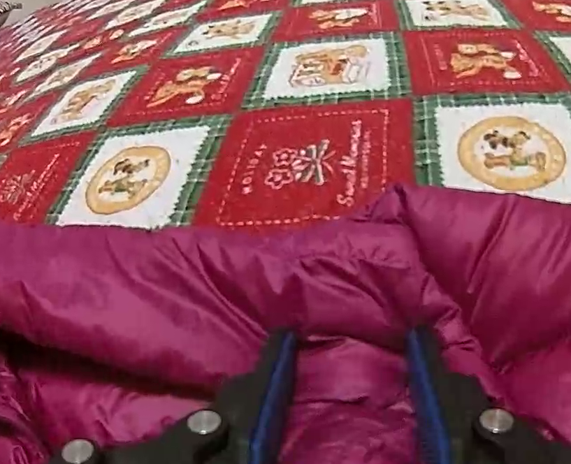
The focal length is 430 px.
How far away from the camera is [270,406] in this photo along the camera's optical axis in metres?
0.084

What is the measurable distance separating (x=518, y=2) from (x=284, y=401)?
34.6 centimetres

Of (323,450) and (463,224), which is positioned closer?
(323,450)

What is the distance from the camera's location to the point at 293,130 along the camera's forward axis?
202 millimetres

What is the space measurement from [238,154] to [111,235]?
8.1 centimetres

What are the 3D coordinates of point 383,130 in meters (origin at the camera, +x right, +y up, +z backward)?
(0.044, 0.046, -0.188)

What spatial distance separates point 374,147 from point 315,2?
0.225 metres

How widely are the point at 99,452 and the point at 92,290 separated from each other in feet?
0.199

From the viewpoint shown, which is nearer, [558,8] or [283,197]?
[283,197]

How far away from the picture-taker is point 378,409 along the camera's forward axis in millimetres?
99

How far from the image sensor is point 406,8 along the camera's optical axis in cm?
29.3

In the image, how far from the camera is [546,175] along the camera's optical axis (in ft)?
0.485

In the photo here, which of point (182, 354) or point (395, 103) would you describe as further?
point (395, 103)

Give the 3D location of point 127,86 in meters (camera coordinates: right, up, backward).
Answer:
(-0.117, 0.103, -0.284)

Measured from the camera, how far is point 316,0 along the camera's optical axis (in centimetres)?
34.1

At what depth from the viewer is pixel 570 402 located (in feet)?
0.254

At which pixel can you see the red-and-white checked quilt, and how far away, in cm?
(333, 64), 24.0 cm

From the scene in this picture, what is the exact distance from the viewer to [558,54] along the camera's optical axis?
0.681ft
